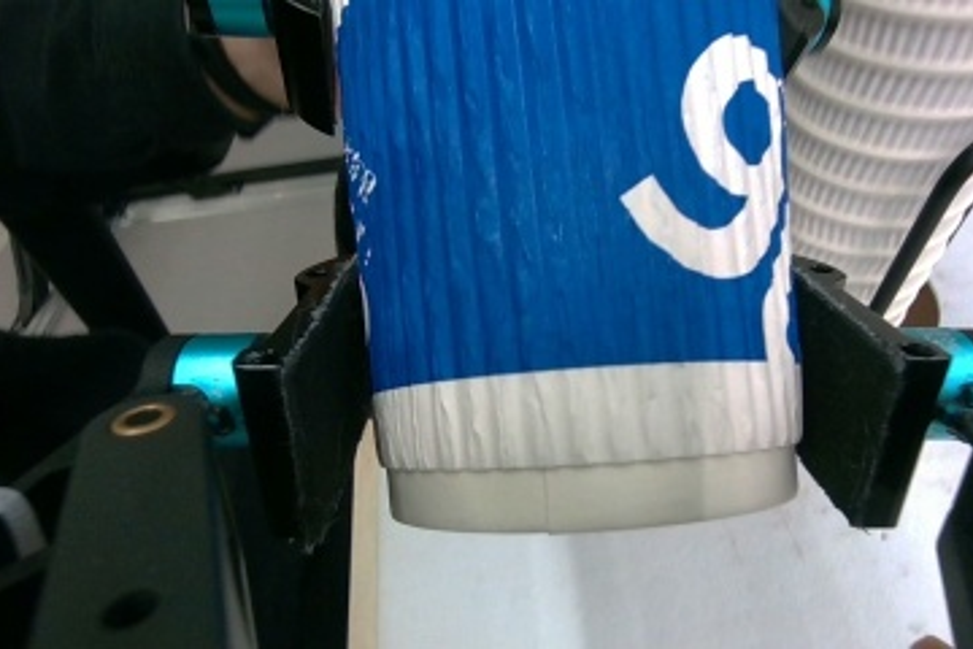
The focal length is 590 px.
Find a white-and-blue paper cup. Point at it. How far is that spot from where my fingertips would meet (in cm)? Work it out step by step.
Where the fingertips would meet: pixel (563, 368), depth: about 11.2 cm
White-and-blue paper cup: pixel (566, 125), depth: about 7.2 cm
Ahead = object depth - fingertip depth = 7.2 - 11.2 = -4.0 cm
Right of the fingertips: about -0.3 cm
Down from the fingertips: about -3.3 cm
Distance = sqrt(ahead^2 + right^2 + down^2) = sqrt((-4.0)^2 + (-0.3)^2 + (-3.3)^2) = 5.2 cm
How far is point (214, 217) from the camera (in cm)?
143.7
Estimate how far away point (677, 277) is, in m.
0.07
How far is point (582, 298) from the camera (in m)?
0.07
